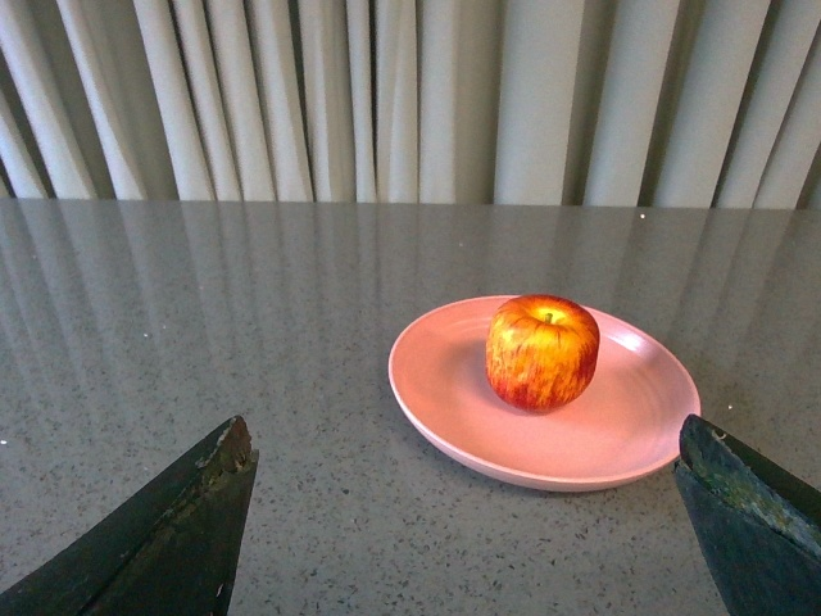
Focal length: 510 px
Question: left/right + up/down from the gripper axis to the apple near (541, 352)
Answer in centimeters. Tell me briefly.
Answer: Shift 6.6 centimeters to the right and 9.4 centimeters down.

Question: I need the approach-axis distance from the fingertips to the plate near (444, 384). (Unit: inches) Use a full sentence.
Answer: The axial distance from the jaws to the plate near (444, 384) is 7.9 inches.

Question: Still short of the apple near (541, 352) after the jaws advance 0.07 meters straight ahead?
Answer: yes

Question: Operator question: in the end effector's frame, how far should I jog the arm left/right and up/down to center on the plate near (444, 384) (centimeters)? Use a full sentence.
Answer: It's 1.5 centimeters to the right and 14.5 centimeters down in the gripper's frame.

